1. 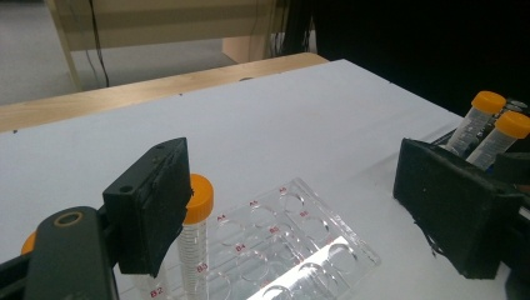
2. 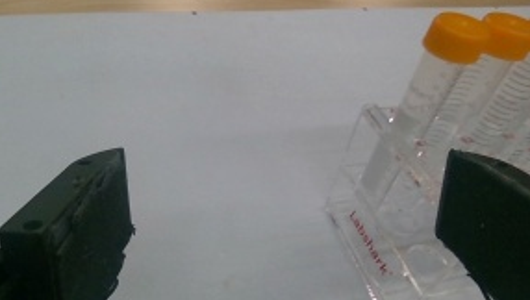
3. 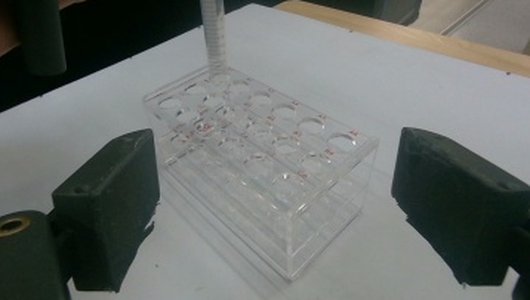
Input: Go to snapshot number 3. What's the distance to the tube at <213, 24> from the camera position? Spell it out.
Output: twenty-two centimetres
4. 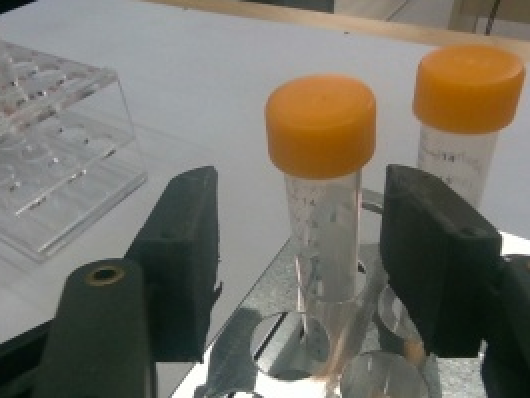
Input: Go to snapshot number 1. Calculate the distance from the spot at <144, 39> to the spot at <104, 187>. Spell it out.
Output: one hundred thirty-nine centimetres
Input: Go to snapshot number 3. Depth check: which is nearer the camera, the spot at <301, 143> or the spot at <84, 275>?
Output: the spot at <84, 275>
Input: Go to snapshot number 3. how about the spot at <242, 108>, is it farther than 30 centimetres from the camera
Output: no
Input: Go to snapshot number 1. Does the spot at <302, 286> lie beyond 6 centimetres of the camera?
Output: yes
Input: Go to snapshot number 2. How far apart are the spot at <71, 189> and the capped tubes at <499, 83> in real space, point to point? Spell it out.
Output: seventeen centimetres
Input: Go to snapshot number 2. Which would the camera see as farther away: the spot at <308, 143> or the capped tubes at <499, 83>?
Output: the spot at <308, 143>
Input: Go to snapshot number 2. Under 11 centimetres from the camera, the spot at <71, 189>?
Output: yes
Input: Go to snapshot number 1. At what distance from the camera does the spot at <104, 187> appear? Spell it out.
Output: twenty-seven centimetres
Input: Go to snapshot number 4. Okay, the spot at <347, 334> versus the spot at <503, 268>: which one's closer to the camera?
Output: the spot at <503, 268>
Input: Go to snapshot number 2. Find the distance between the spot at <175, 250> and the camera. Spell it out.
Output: twenty centimetres
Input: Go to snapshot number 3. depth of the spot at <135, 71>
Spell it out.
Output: forty-two centimetres
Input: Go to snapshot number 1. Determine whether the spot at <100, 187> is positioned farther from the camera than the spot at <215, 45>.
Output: no
